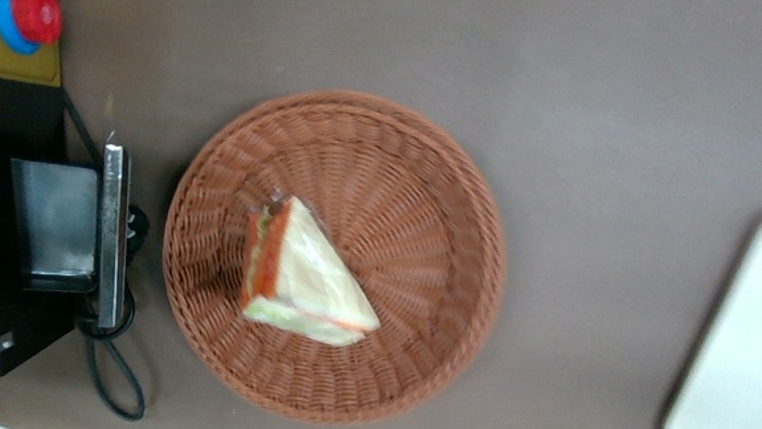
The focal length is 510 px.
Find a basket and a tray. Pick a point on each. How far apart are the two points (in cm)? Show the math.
Basket: pixel (431, 229), depth ~ 46.6 cm
Tray: pixel (722, 403), depth ~ 51.2 cm
Offset in the image plane ~ 34.5 cm
Depth offset = 51.2 - 46.6 = 4.6 cm
Straight-line distance = sqrt(offset in the image plane**2 + depth offset**2) = sqrt(34.5**2 + 4.6**2) = 34.8 cm
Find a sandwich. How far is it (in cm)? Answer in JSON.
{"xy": [306, 281], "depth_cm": 40.1}
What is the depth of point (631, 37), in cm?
42.5
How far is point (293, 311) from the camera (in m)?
0.390
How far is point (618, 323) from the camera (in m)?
0.498
